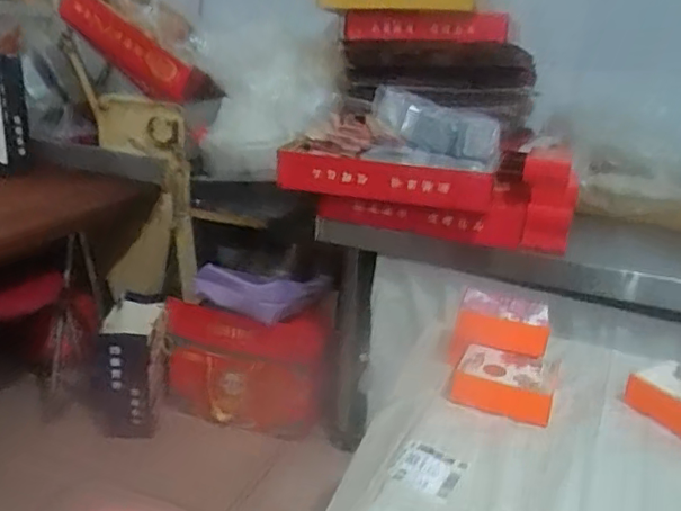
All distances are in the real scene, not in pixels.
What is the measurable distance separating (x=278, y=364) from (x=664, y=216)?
116.9 cm

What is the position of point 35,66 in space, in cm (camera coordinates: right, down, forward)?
(-113.8, -70.4, 245.4)

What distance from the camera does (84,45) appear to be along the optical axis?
2212mm

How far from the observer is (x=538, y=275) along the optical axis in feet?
4.954

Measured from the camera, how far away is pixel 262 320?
5.952 ft

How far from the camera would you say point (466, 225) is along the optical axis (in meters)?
1.478

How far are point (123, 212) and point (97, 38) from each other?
0.630 m

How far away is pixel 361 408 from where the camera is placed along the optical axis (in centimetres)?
181.4

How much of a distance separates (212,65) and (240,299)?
0.906m

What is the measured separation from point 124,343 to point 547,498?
1.381m

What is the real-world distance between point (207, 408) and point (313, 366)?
1.257ft

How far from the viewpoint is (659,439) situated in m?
0.849

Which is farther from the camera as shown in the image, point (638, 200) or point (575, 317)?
point (638, 200)

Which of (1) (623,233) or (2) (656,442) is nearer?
(2) (656,442)

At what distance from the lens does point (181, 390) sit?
196.2 cm

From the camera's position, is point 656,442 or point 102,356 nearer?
point 656,442

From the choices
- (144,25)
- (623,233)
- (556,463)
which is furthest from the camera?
(144,25)

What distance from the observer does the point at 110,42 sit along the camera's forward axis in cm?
220.1

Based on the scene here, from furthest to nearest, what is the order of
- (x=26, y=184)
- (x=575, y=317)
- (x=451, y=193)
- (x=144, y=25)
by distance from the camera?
(x=144, y=25) > (x=26, y=184) > (x=575, y=317) > (x=451, y=193)

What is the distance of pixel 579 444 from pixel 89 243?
5.310ft

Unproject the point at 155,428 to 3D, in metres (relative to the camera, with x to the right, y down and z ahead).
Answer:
(-0.530, 0.496, 1.880)

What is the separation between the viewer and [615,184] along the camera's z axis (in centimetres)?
183.2

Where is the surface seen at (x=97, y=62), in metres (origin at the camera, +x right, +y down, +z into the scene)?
(-0.822, -0.653, 2.219)
